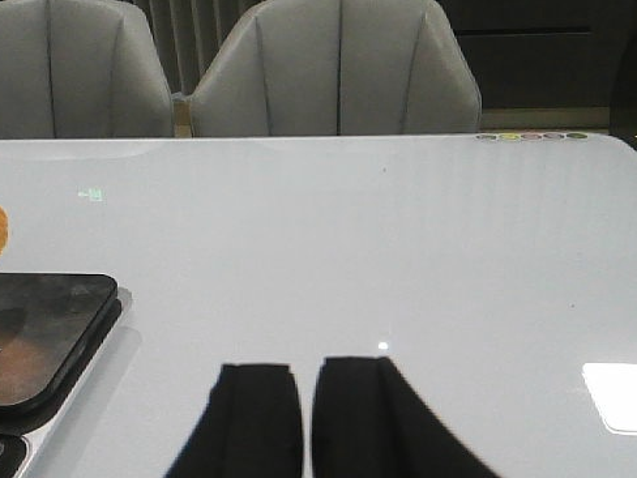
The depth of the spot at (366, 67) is 1109 mm.
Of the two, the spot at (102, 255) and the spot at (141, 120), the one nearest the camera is the spot at (102, 255).
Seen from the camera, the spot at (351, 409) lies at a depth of 102 mm.
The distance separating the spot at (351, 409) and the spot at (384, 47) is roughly 1053 mm.
